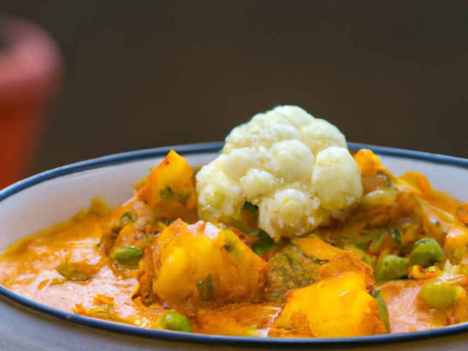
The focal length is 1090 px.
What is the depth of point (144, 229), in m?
0.33
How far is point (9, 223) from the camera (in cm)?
33.9
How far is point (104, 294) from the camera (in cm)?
30.4
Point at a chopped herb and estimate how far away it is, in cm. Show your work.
Location: (76, 271)
Endpoints: (57, 272), (99, 269)
Size in pixels = √((99 − 57)² + (272 − 269)²) = 42 px
True size ≈ 1.2 cm
Depth = focal length × true size ÷ size in pixels = 1090 × 1.2 ÷ 42 = 31.1 cm
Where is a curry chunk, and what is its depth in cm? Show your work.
Location: (202, 265)
Endpoints: (142, 260), (264, 272)
Size in pixels = √((264 − 142)² + (272 − 260)²) = 123 px
True size ≈ 3.2 cm
Depth = focal length × true size ÷ size in pixels = 1090 × 3.2 ÷ 123 = 28.4 cm
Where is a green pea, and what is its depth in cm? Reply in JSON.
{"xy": [439, 293], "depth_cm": 28.7}
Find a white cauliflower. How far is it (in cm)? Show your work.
Location: (281, 172)
Endpoints: (196, 186), (354, 161)
Size in pixels = √((354 − 196)² + (186 − 161)²) = 160 px
True size ≈ 4.6 cm
Depth = focal length × true size ÷ size in pixels = 1090 × 4.6 ÷ 160 = 31.3 cm
